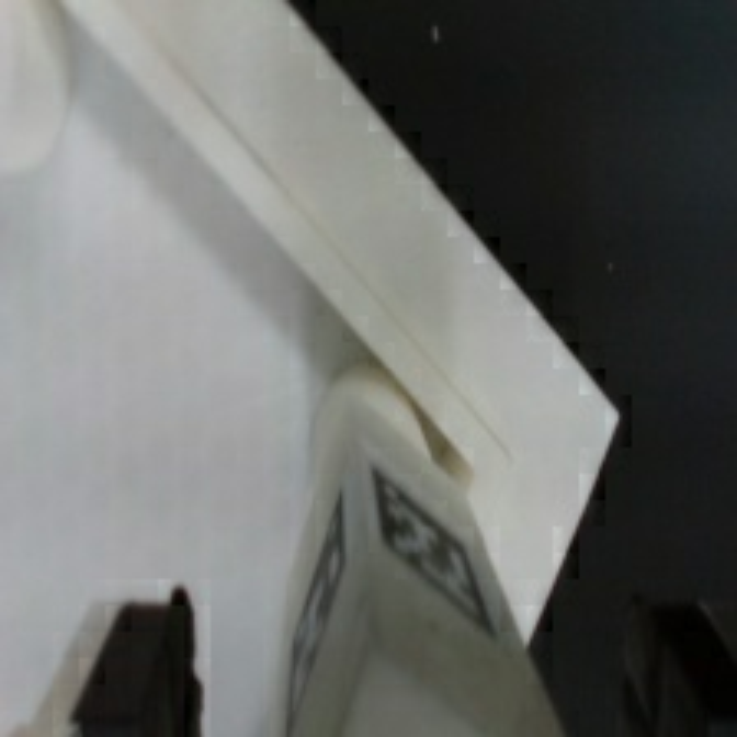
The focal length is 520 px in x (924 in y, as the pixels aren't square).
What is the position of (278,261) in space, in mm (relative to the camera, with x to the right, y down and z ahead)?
(-27, -16, 148)

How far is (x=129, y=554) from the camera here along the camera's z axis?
0.503ft

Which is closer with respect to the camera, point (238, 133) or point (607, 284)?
point (238, 133)

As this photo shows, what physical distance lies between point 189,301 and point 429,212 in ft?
0.23

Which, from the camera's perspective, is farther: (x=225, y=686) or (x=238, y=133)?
(x=225, y=686)

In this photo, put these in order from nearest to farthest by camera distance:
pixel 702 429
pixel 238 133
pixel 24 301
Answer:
pixel 238 133 < pixel 24 301 < pixel 702 429

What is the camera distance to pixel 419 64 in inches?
5.79

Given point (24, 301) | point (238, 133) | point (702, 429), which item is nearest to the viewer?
point (238, 133)

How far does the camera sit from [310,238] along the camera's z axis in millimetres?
122

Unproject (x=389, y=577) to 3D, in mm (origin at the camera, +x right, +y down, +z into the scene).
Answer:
(2, 17, 73)

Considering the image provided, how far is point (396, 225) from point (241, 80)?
0.04 meters

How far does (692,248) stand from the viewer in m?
0.16

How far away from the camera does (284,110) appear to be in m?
0.12

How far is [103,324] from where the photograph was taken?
146mm

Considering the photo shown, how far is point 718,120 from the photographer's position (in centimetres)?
15.4

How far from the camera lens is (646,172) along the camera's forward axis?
0.15 metres

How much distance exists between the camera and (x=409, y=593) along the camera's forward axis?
0.240 ft

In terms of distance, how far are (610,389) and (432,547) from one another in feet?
0.32

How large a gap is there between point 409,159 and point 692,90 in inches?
3.63

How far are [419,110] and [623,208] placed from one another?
0.06 meters

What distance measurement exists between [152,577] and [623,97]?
0.16 metres

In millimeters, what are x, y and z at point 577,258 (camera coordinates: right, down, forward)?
(61, -18, 156)
